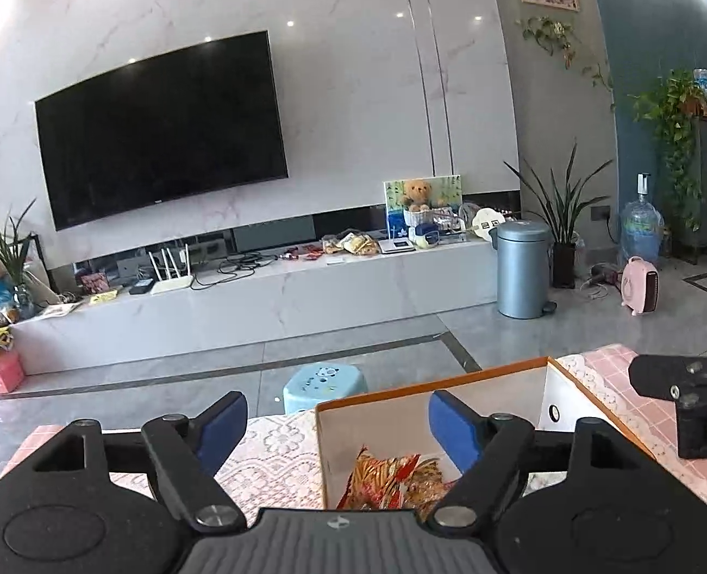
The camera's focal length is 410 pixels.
More than 1 metre between the camera and the spot at pixel (636, 349)? -> Yes
Judging by depth only, is the spot at pixel (317, 101) nearer to the viewer than the spot at pixel (607, 194)? -> Yes
Roughly how far is the spot at pixel (636, 349) from the spot at pixel (607, 194) in the actual scene? -> Just about 1.23 metres.
Of the spot at pixel (649, 216) and the spot at pixel (221, 11), which is a longer way from the camera? -> the spot at pixel (649, 216)
